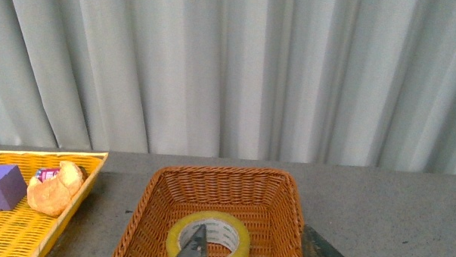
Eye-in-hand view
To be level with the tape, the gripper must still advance 25 cm.
